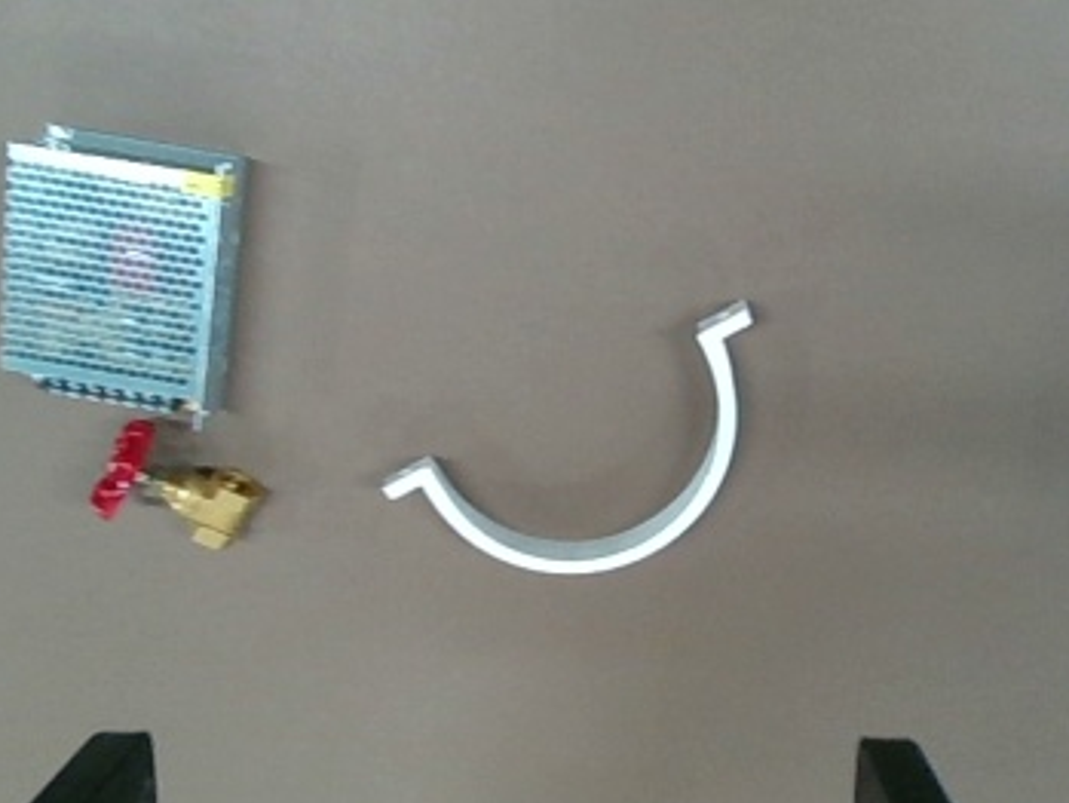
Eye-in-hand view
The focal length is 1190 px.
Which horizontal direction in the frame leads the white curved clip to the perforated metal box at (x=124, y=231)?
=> left
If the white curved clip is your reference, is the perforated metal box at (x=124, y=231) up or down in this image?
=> up
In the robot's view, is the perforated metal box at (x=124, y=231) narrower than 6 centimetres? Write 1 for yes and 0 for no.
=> 0
